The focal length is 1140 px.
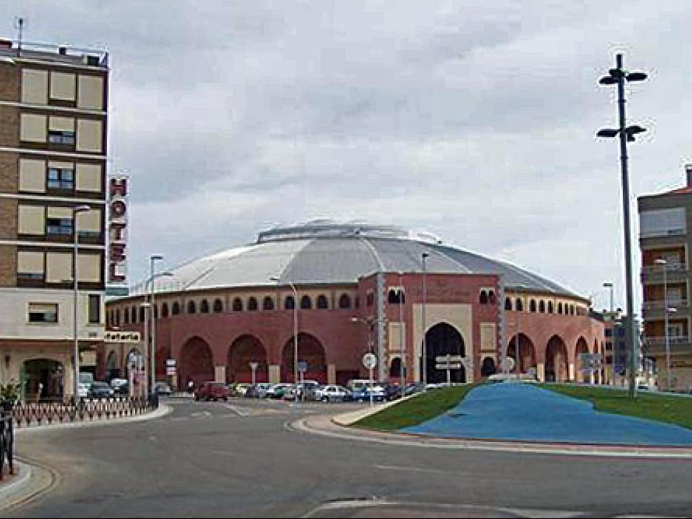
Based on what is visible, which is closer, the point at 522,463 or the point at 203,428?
the point at 522,463

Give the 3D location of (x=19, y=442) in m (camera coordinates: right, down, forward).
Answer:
(-9.85, 5.52, 34.12)

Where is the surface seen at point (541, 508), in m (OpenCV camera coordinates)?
(2.80, 3.57, 16.39)

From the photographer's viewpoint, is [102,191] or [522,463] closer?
[522,463]

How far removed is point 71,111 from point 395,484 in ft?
173

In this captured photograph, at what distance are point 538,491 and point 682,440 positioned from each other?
42.4 feet

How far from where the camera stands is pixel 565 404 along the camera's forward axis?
118 feet

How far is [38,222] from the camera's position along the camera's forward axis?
66530 mm

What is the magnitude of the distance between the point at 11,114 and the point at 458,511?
184 ft

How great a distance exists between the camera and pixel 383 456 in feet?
88.9

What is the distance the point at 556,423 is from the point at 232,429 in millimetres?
12542

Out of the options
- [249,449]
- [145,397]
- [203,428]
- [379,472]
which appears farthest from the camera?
[145,397]

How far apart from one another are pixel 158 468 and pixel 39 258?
44.9 meters

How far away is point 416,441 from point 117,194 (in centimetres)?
4338

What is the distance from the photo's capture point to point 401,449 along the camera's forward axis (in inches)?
1185

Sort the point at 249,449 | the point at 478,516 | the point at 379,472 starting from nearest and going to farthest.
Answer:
the point at 478,516
the point at 379,472
the point at 249,449

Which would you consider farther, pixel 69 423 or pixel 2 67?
pixel 2 67

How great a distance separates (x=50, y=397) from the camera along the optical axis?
225 feet

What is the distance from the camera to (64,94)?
67866 millimetres

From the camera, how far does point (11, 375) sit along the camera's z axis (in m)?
67.6

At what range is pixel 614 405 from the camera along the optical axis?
3599cm

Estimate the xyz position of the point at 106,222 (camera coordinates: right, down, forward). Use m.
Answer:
(-14.65, -2.25, 69.41)

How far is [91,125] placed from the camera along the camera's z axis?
68582 millimetres
